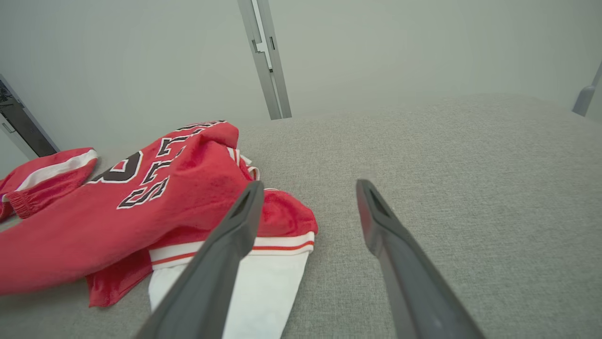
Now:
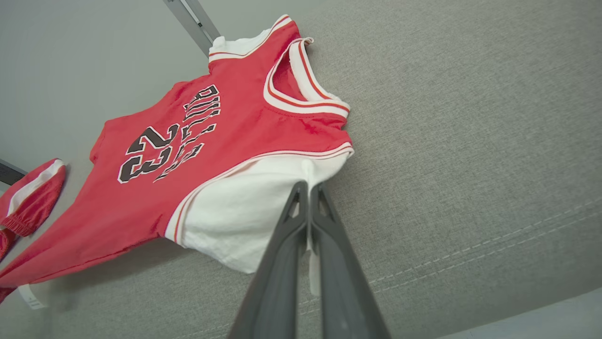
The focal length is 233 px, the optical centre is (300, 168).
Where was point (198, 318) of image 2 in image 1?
out of view
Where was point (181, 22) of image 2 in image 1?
[255, 66]
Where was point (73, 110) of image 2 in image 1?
[123, 104]
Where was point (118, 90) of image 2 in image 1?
[173, 102]
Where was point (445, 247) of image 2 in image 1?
out of view
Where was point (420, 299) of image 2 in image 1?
out of view
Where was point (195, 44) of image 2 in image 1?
[259, 87]
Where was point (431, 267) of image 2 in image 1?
out of view
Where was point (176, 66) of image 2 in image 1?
[234, 99]
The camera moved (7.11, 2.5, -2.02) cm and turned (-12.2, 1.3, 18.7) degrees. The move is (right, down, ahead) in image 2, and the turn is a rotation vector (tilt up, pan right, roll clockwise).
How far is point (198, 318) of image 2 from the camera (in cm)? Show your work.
Same point in image 1: out of view, so can't triangulate
Estimated depth ≈ 18.8 cm
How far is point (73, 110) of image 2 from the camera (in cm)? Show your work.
Same point in image 1: (123, 104)
Lens distortion: too large to triangulate
Estimated depth ≈ 77.5 cm
